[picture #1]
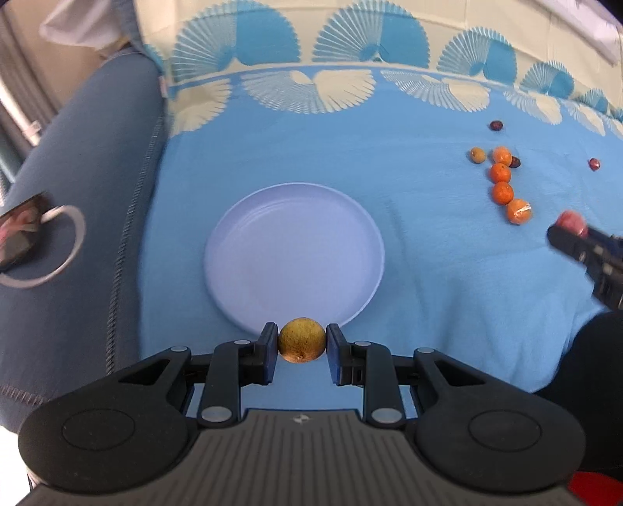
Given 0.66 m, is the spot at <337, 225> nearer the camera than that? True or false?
true
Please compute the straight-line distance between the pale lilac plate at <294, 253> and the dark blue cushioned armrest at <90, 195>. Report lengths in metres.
0.261 m
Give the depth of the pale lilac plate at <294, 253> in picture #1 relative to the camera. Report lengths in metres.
0.345 m
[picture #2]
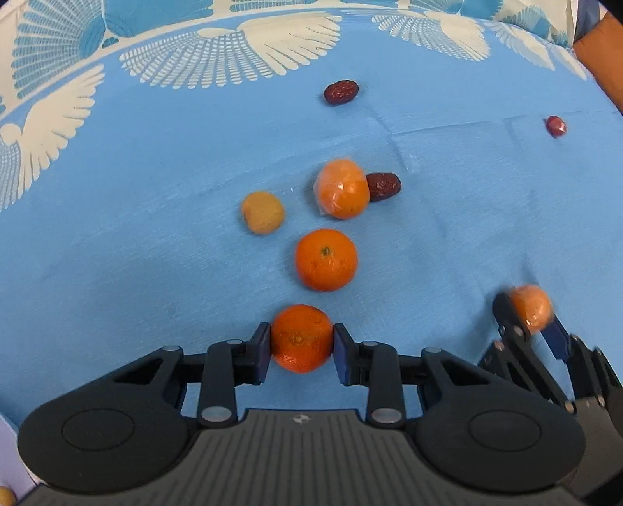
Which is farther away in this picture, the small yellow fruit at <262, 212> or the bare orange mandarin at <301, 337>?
the small yellow fruit
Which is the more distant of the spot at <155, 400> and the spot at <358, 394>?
the spot at <358, 394>
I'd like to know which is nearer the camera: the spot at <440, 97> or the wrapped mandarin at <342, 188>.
the wrapped mandarin at <342, 188>
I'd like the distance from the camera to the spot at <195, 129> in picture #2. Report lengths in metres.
0.213 m
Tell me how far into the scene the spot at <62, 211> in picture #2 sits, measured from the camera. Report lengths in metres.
0.184 m
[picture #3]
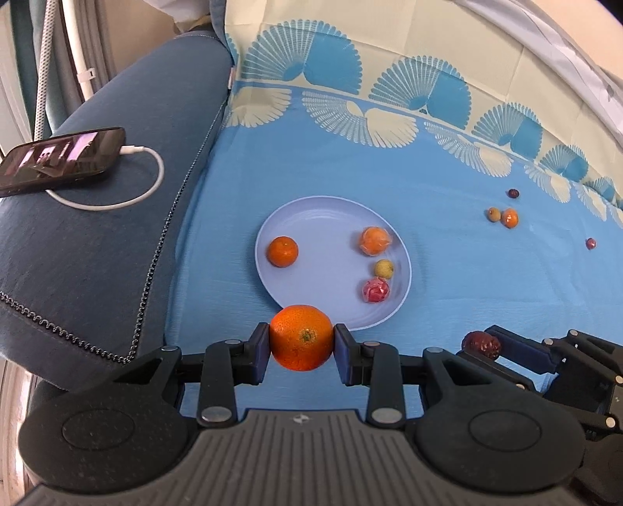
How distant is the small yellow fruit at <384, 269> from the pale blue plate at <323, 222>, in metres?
0.108 m
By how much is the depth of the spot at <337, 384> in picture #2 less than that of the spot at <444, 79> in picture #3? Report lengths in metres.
0.374 m
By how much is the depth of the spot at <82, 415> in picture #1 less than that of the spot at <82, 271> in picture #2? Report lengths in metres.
0.124 m
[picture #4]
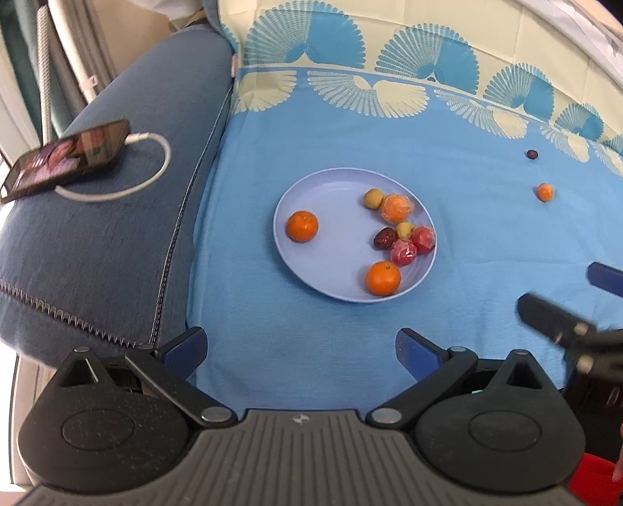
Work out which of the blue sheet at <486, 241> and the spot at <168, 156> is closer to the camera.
the spot at <168, 156>
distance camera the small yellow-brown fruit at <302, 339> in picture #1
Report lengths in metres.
0.131 m
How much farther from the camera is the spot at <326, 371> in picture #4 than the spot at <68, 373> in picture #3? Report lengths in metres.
0.119 m
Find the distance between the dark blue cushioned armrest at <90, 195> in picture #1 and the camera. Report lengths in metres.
0.266 m
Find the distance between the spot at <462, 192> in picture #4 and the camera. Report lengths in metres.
0.406 m
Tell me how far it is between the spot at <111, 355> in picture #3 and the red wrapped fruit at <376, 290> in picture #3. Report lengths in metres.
0.289 m
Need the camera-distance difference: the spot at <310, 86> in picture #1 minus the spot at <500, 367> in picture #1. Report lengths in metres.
0.251 m
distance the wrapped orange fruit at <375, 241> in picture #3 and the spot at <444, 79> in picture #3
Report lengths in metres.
0.507 m
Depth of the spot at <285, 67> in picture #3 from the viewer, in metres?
0.530 m
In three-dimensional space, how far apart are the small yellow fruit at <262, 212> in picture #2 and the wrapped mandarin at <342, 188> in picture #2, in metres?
0.052 m
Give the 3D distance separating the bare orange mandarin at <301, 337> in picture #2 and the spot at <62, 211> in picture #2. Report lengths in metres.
0.229 m
